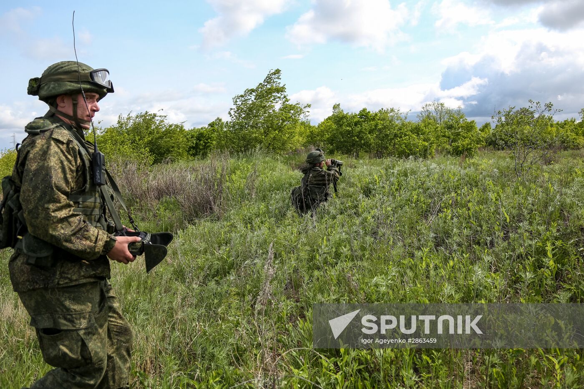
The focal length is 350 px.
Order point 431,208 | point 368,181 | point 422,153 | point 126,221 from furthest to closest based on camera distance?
point 422,153, point 126,221, point 368,181, point 431,208

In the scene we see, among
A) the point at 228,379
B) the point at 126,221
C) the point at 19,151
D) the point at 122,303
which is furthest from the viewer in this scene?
the point at 126,221

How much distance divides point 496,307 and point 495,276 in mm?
319

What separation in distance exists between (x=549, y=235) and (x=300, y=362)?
2930 mm

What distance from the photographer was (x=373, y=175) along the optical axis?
22.7 feet

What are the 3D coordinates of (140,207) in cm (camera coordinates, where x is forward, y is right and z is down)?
(878, -379, 31)

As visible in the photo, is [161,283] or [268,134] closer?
[161,283]

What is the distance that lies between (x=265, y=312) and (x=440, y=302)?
5.09ft

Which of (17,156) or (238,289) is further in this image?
(238,289)

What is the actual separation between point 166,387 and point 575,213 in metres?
4.36

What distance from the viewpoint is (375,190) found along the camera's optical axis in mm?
6184

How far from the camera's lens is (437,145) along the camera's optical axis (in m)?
14.9

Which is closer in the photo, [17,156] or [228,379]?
[17,156]

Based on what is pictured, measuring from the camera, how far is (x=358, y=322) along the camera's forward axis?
2844mm

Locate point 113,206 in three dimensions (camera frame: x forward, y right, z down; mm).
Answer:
(2188, -1117, 76)

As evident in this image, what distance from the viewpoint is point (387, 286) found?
311 cm

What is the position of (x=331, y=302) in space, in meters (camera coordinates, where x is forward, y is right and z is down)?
(3.12, 0.35, 0.96)

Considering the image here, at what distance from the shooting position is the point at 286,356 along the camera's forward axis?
2.60 meters

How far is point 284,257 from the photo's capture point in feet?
13.8

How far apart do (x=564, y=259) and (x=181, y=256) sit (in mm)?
4414

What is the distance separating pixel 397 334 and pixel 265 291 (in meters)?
1.13

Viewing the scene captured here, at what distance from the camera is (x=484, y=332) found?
2604 millimetres

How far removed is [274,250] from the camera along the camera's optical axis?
14.8 feet
